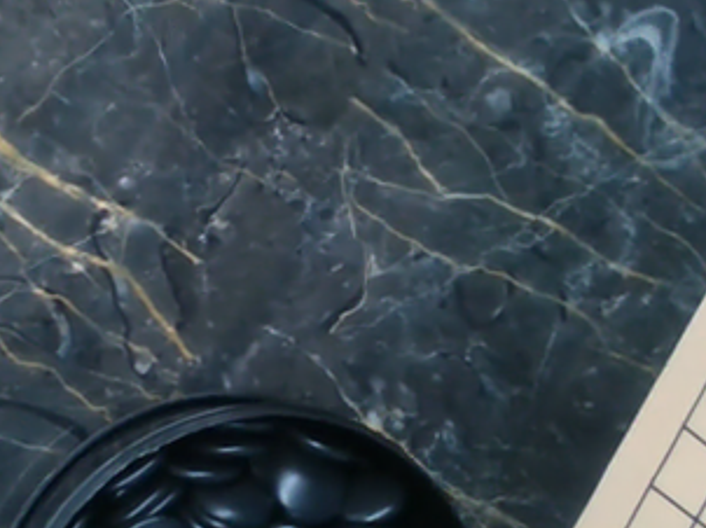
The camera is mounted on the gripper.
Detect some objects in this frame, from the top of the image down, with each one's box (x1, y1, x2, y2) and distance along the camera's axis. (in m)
1. black go stone: [187, 423, 271, 460], 0.266 m
2. black go stone: [274, 453, 348, 526], 0.274 m
3. black go stone: [168, 453, 245, 486], 0.262 m
4. black go stone: [105, 456, 166, 500], 0.255 m
5. black go stone: [344, 472, 407, 523], 0.277 m
6. black go stone: [110, 479, 185, 528], 0.261 m

